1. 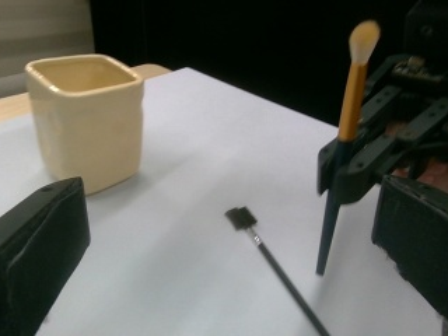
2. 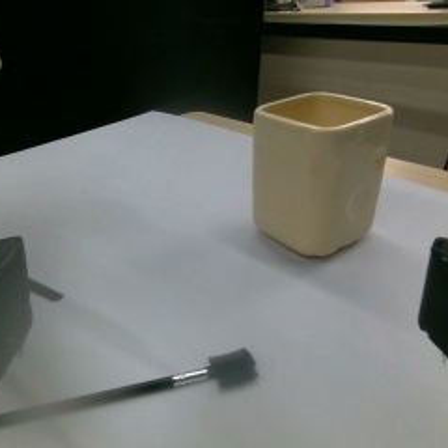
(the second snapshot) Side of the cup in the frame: right.
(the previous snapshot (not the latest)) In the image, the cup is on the left.
